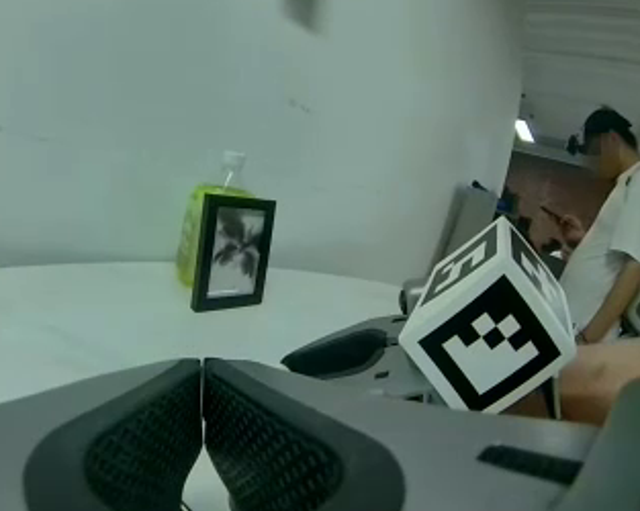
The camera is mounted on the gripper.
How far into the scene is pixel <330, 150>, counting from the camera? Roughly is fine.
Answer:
roughly 67cm
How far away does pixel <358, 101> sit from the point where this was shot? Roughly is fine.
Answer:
roughly 69cm
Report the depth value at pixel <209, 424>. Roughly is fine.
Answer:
roughly 10cm
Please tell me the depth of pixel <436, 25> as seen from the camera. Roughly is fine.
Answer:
roughly 87cm
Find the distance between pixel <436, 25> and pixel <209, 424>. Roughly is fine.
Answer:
roughly 117cm
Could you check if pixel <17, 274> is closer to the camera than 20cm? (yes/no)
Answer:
no
